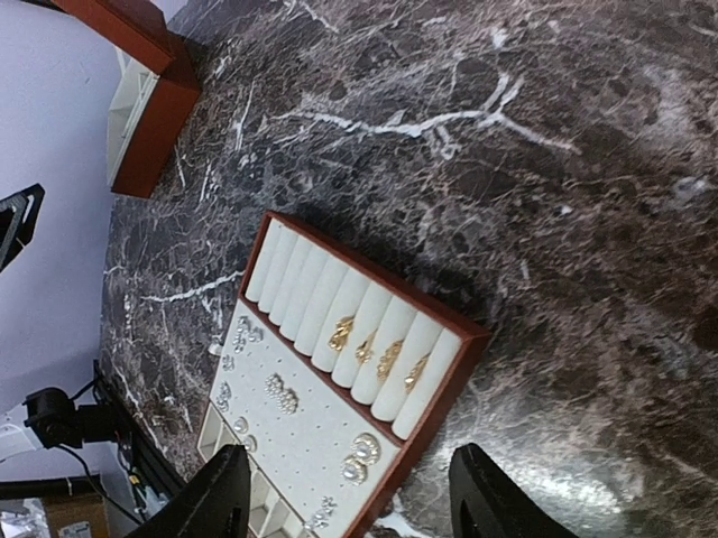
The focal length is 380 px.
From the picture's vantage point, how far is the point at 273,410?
219 millimetres

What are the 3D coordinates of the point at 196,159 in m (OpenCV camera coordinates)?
(-0.162, -0.118, 0.378)

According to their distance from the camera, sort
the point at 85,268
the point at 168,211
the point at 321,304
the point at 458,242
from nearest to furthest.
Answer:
the point at 458,242, the point at 321,304, the point at 168,211, the point at 85,268

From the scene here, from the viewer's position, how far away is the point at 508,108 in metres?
0.162

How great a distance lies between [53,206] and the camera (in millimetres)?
584

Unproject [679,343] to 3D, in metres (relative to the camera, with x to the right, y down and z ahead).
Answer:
(0.124, 0.028, 0.106)

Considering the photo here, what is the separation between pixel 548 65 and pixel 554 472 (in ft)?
0.602

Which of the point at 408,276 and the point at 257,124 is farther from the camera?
the point at 257,124

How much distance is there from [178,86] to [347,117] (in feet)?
0.875

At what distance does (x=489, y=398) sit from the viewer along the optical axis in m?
0.157

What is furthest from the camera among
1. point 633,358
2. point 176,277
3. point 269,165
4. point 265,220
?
point 176,277

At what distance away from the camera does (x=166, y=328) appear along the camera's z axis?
1.283 feet

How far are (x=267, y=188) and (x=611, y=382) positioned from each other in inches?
9.96

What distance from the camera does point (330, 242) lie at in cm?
20.8

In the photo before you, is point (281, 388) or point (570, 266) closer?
point (570, 266)

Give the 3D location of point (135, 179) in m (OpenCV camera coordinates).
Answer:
(-0.280, -0.118, 0.443)

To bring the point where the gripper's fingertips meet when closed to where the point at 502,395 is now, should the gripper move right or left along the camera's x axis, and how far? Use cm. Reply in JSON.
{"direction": "right", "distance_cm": 6.7}

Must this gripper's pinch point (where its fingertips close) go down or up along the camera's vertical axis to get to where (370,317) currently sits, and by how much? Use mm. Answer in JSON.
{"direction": "up", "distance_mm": 29}

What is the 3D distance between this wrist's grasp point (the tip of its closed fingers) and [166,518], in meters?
0.051

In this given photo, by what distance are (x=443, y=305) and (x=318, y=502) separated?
5.13 inches

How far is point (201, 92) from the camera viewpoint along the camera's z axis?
1.312 ft

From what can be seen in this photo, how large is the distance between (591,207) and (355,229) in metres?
0.128

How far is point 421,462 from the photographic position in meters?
0.175

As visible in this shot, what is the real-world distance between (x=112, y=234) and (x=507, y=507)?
0.721 meters

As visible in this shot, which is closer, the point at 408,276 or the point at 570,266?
the point at 570,266

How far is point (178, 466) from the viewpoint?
1.175 ft

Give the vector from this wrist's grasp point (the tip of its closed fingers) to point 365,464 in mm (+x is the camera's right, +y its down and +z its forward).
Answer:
(8, 43, 77)
